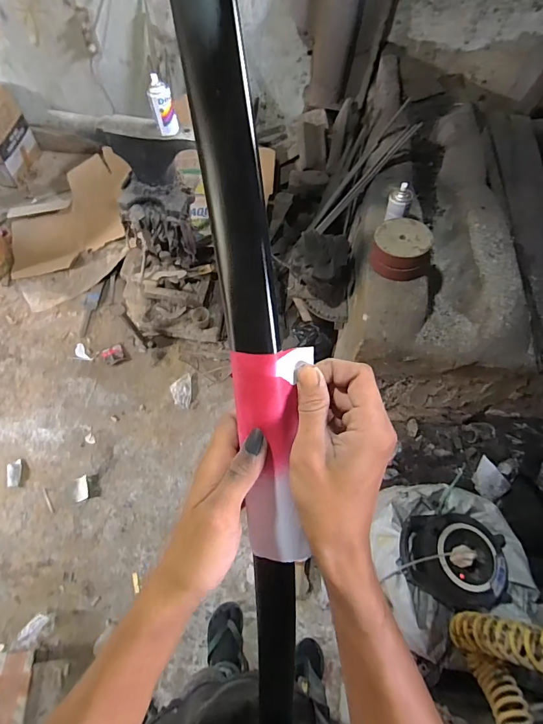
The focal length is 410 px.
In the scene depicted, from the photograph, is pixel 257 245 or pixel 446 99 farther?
pixel 446 99

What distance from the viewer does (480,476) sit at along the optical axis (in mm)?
1537

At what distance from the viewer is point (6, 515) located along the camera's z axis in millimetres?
1470

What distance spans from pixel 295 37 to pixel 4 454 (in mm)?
2180

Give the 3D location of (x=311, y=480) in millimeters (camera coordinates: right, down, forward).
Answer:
(25, 74, 255)

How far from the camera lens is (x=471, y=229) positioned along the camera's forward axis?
1.30m

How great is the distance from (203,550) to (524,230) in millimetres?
1677

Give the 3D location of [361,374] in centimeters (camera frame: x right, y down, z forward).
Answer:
(5.8, 0.8, 26.5)

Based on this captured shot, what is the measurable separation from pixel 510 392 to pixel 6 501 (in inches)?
71.98

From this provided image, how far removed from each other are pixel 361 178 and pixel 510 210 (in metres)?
0.58

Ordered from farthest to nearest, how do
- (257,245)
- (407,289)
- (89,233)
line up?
(89,233) → (407,289) → (257,245)

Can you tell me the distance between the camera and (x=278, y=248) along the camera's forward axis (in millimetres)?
2000

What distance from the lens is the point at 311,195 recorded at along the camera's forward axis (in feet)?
6.12

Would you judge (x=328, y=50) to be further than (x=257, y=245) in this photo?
Yes

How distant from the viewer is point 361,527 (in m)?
0.26

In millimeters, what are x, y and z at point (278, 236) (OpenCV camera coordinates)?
(36, -613, 1982)

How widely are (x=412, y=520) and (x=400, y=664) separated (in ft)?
2.60

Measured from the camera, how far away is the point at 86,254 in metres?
2.07

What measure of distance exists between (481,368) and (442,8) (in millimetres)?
1576

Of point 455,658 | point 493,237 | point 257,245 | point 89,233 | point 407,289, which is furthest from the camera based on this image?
point 89,233

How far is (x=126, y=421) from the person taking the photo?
65.35 inches

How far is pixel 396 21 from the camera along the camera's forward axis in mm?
1746

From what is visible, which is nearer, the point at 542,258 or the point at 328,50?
the point at 542,258
